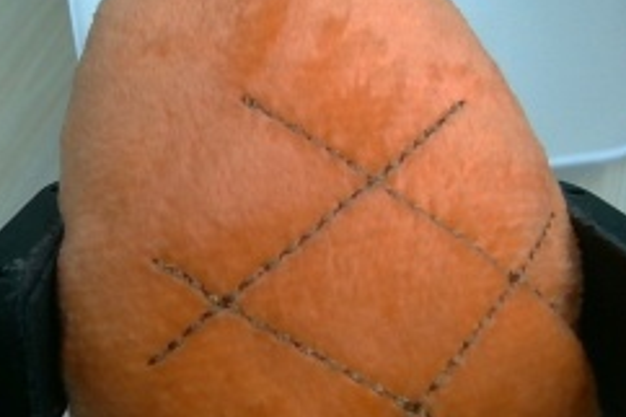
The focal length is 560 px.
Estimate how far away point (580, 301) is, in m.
0.078
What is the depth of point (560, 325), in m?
0.071
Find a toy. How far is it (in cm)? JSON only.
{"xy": [319, 236], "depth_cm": 6.4}
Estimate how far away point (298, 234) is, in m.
0.064
